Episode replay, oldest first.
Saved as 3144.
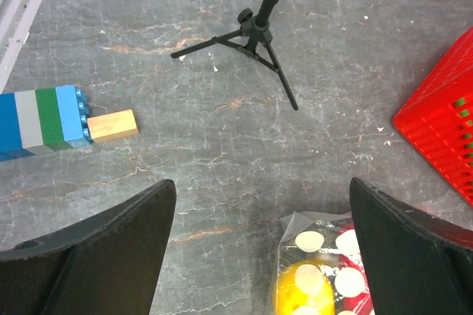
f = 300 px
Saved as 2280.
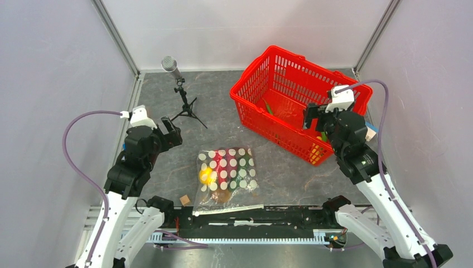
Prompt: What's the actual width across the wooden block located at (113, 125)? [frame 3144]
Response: I'd say 1.2 in.

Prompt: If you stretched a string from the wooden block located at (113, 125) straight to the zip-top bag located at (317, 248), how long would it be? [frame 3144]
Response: I get 10.4 in.

